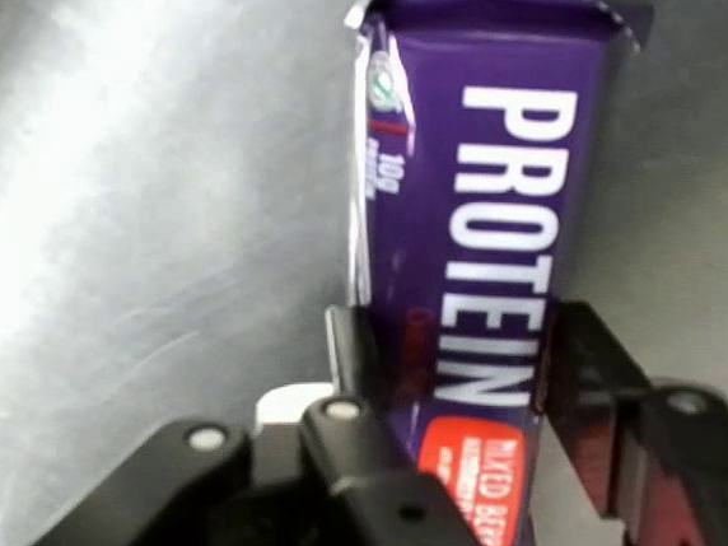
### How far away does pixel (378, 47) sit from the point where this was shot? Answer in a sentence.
Relative to the camera, pixel (378, 47) sits at a depth of 137 mm.

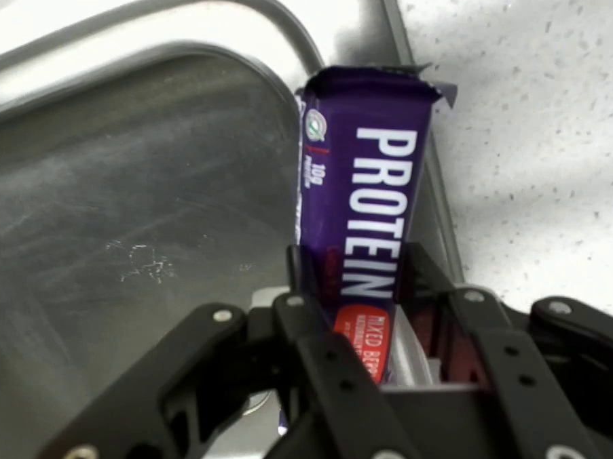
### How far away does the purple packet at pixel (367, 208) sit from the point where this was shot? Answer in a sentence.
Relative to the camera, the purple packet at pixel (367, 208) sits at a depth of 148 mm.

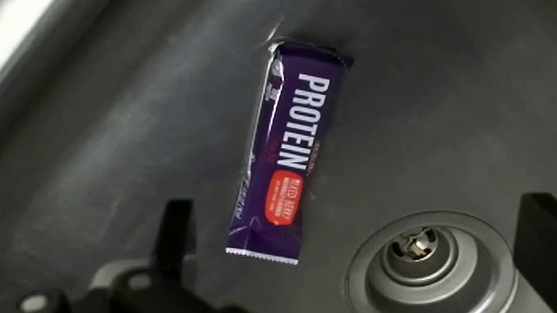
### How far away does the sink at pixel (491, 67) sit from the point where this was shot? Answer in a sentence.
Relative to the camera, the sink at pixel (491, 67) sits at a depth of 350 mm.

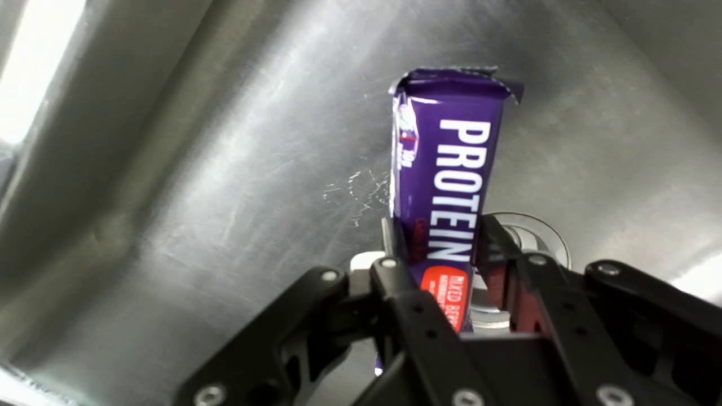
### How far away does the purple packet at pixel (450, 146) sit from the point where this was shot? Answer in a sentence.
Relative to the camera, the purple packet at pixel (450, 146) sits at a depth of 139 mm.

